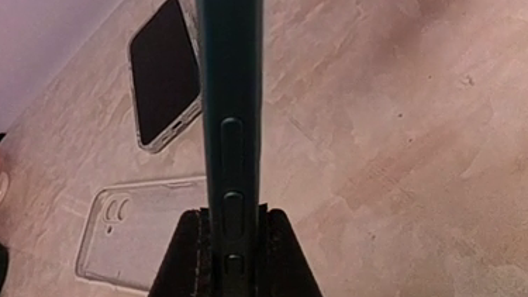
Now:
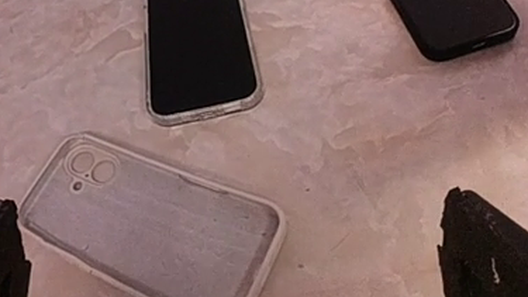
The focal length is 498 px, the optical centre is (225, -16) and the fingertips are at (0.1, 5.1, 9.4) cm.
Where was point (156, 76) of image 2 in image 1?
[142, 116]
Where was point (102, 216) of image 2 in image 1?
[125, 244]
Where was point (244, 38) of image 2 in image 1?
[191, 48]
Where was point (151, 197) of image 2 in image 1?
[151, 212]
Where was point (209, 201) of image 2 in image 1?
[186, 196]
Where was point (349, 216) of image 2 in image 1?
[292, 157]
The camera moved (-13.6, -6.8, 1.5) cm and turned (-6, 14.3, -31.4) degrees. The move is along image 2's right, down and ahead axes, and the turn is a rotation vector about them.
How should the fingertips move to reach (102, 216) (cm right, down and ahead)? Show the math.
Match in image 1: (125, 244)
Lens distortion: too large to triangulate
Estimated depth: about 26.0 cm
Right of the camera: about -7.1 cm
Down from the camera: about 13.4 cm
From the fingertips = (right, down, depth) - fingertips = (-7.1, 13.4, 26.0) - (0.1, 5.1, 9.4) = (-7.2, 8.3, 16.6) cm
Between the fingers? no
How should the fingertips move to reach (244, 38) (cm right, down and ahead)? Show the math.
Match in image 1: (191, 48)
Lens distortion: small
With the camera's turn undone = (191, 48) rotated by (6, -14.3, 31.4) degrees = (52, -63)
Shift in x = 52 - 244 = -192 px
Pixels from centre = 52 - 225 = -173 px
Depth = (focal length * move right - pixels from centre * move ahead) / shift = (498 * (-13.6) - (-173) * 1.5) / (-192) = (-6772.8 - (-259.5)) / (-192) = -6513.3 / (-192) = 33.9 cm
Right of the camera = (x - centre x) * depth / focal length = (244 - 225) * 33.9 / 498 = 1.3 cm
Down from the camera = (y - centre y) * depth / focal length = (38 - (-16)) * 33.9 / 498 = 3.7 cm
From the fingertips = (right, down, depth) - fingertips = (1.3, 3.7, 33.9) - (0.1, 5.1, 9.4) = (1.2, -1.4, 24.5) cm
Between the fingers? no
